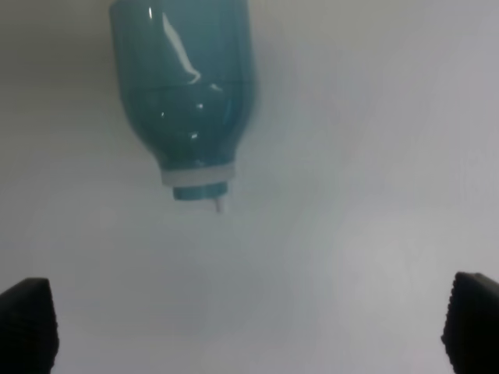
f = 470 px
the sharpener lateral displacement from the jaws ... 0.028 m left
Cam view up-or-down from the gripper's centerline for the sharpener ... up
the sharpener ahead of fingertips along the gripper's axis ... 0.092 m
